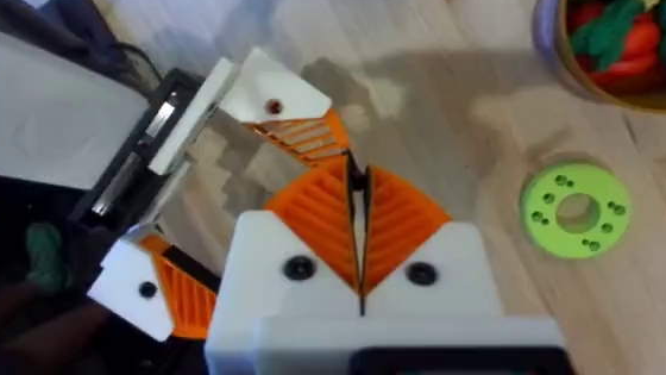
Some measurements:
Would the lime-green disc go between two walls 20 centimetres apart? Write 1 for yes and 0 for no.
1

